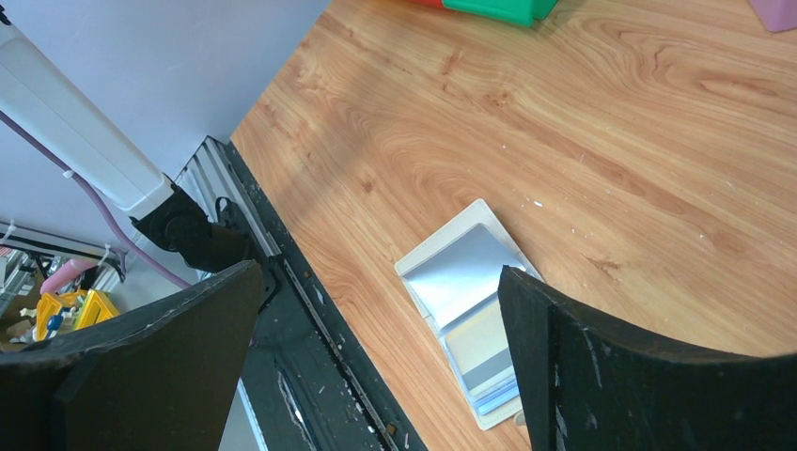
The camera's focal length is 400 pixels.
- Tool tip moves 60 millimeters along its heading. Still short of the card holder near (449, 270) afterwards? Return a boolean.
- True
- Estimate how far the card holder near (449, 270) sits to the left or right of the gripper tips.
- 52 millimeters right
